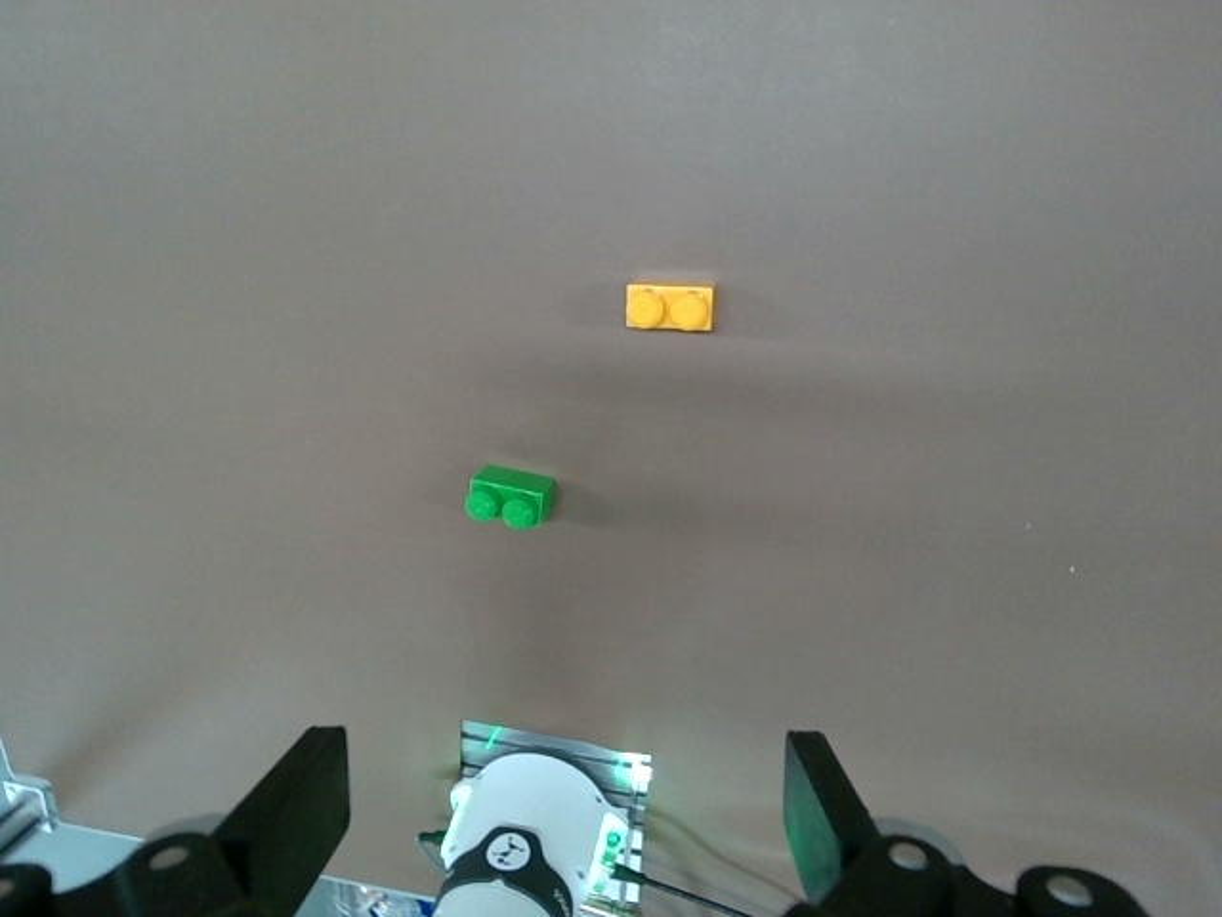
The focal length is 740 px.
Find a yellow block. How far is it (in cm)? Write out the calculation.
Location: (671, 308)
Edges: (625, 307), (715, 307)
Span in the image = 715 - 625 = 90 px
True span ≈ 6.4 cm
Depth = focal length × true span / span in the image = 740 × 6.4 / 90 = 52.6 cm
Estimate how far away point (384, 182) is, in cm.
57.5
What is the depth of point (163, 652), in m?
0.788
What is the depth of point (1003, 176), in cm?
50.5
